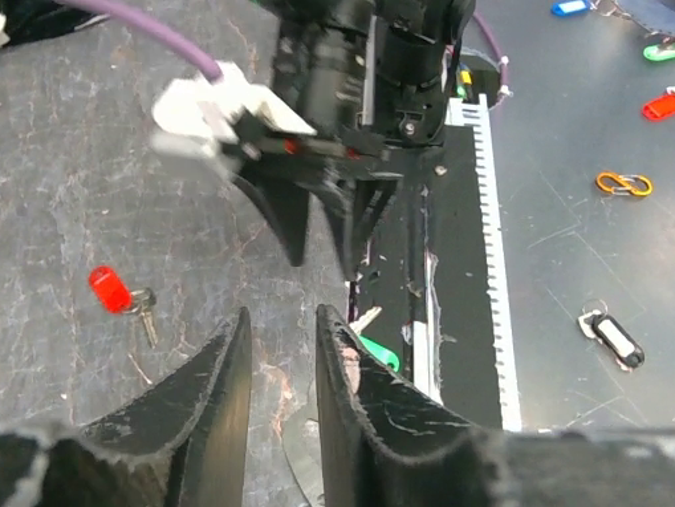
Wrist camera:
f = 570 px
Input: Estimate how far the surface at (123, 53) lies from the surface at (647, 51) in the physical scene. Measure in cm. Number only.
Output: 57.8
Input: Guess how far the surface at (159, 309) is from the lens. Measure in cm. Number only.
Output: 46.1
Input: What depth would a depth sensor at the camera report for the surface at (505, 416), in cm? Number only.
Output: 44.1
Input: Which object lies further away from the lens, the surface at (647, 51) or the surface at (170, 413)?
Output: surface at (647, 51)
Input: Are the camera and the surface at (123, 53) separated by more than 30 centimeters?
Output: yes
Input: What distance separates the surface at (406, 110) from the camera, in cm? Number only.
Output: 57.3
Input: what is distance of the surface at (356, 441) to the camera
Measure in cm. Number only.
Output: 8.7
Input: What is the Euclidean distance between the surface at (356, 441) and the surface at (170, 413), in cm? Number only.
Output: 2.8
